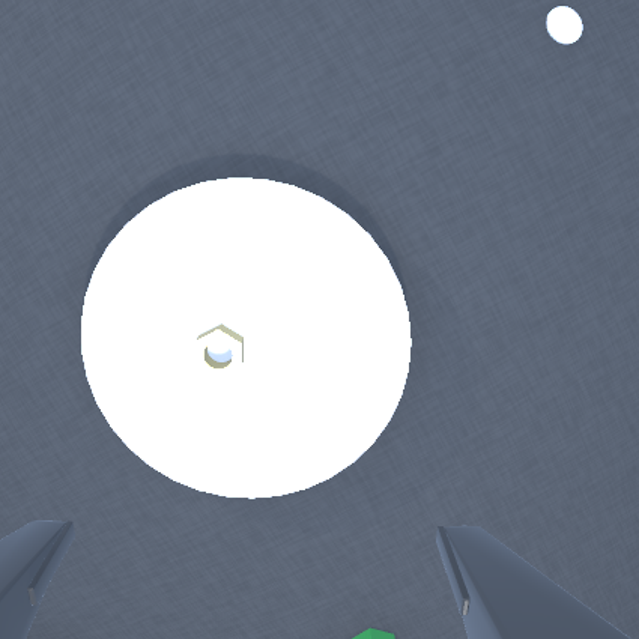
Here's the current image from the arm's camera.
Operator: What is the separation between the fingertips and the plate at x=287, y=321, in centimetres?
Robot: 24.0 cm
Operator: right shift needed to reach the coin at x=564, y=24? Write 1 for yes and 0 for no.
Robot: 1
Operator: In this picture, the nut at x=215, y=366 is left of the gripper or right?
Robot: left
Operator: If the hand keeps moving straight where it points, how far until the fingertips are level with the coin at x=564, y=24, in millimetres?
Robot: 242 mm
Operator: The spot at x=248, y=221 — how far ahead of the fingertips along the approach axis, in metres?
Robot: 0.234 m
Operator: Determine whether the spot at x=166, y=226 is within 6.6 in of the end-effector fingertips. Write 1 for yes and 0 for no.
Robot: 0
